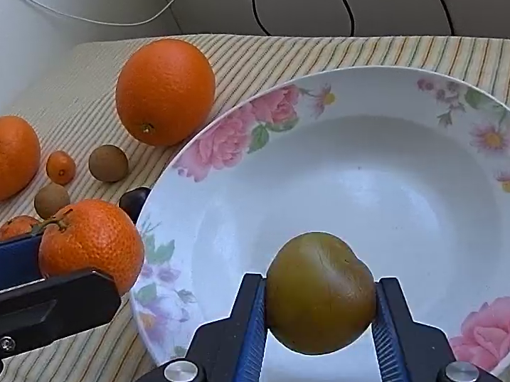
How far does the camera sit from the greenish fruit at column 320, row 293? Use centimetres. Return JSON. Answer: {"result_cm": 10.4}
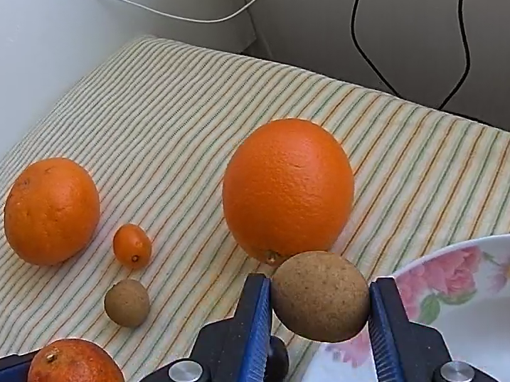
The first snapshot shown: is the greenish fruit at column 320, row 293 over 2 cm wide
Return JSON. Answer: {"result": true}
